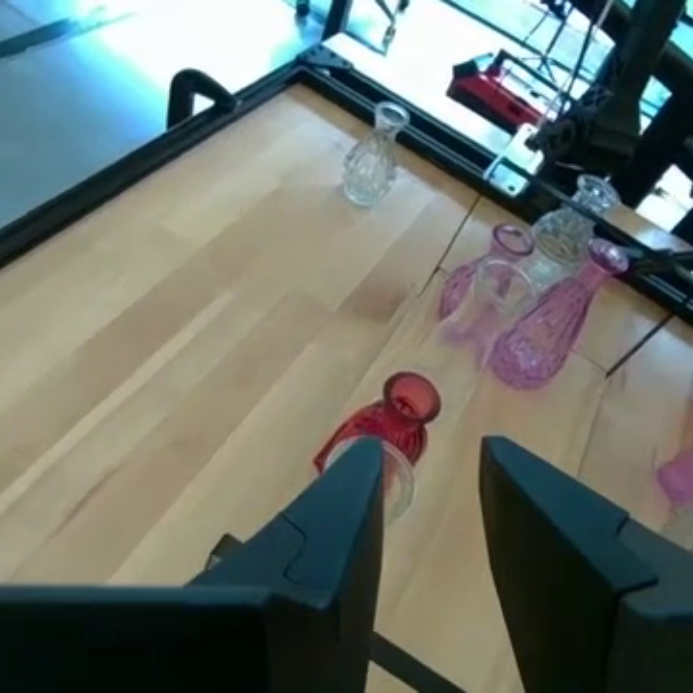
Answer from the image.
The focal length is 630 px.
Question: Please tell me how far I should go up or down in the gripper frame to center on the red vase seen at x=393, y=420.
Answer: down 123mm

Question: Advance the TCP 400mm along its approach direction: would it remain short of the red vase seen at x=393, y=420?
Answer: nope

